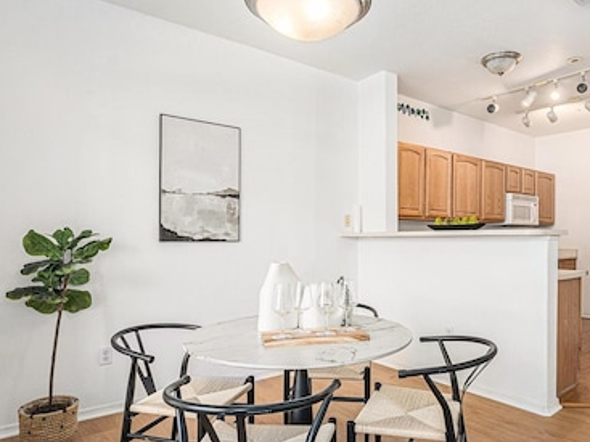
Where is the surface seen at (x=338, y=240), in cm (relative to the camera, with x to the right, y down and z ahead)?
(43, 19, 421)

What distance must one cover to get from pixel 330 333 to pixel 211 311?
1727mm

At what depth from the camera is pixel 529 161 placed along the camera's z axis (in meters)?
6.34

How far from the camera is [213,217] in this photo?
137 inches

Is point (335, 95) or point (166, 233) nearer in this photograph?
point (166, 233)

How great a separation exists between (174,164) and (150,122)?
0.31 m

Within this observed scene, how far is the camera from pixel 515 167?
5.49 meters

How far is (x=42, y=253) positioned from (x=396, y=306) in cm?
259

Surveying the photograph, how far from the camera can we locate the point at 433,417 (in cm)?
171

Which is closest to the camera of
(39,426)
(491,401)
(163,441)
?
(163,441)

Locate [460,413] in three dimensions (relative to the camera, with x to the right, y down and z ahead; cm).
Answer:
(69, 80, 175)

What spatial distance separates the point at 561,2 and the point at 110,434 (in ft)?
12.6

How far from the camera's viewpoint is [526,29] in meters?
3.14

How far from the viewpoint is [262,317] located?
2079 millimetres

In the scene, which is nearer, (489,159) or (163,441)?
(163,441)

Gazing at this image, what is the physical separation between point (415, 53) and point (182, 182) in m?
2.15

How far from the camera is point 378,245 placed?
4.09 m

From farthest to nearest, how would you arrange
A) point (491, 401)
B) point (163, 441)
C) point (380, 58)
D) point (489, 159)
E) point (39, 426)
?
point (489, 159)
point (380, 58)
point (491, 401)
point (39, 426)
point (163, 441)

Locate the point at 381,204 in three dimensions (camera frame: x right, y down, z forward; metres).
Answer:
(0.84, -0.15, 4.17)

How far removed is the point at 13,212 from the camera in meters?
2.83

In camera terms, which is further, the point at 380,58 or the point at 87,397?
the point at 380,58

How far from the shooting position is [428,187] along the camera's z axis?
4.60 metres

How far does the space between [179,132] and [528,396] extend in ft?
9.83
